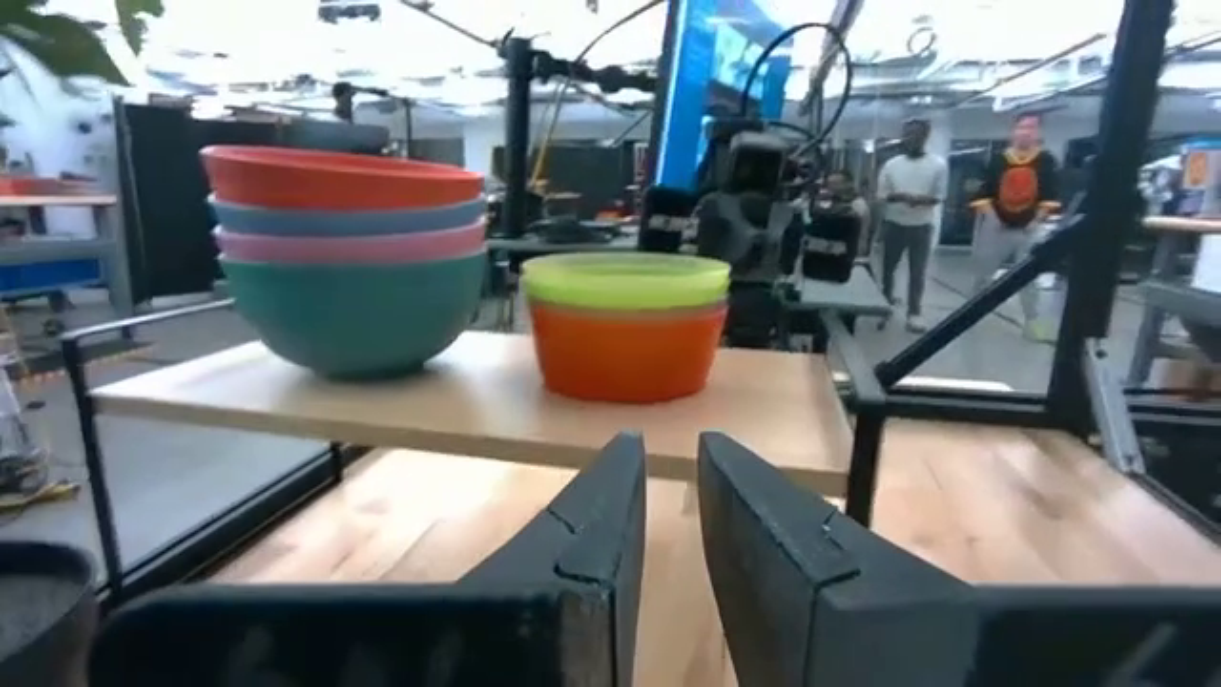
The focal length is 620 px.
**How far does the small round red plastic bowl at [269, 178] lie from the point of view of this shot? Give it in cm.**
29.3 cm.

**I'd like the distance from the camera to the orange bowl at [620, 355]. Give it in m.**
0.312 m.

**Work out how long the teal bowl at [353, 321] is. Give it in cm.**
12.3 cm.

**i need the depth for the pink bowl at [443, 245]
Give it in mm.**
335 mm.

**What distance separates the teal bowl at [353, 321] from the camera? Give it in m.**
0.328 m.

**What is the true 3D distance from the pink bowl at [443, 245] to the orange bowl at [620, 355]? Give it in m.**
0.116 m.

